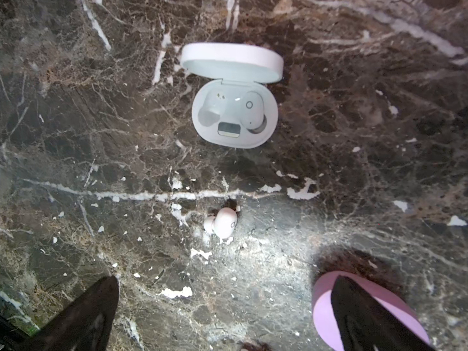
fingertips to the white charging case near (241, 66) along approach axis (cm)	6.1
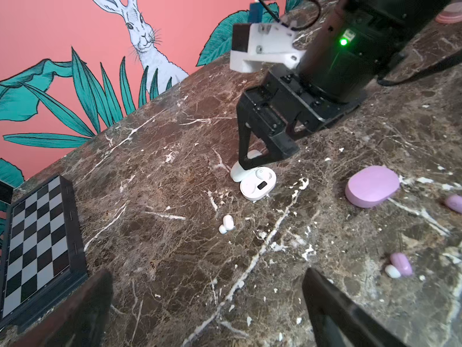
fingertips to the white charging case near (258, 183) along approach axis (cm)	20.0
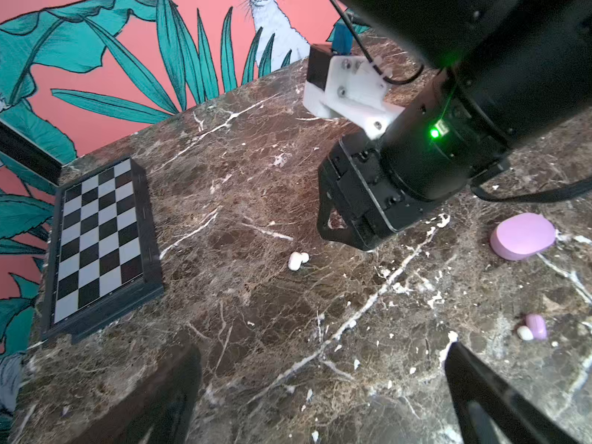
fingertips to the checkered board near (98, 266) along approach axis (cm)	20.4
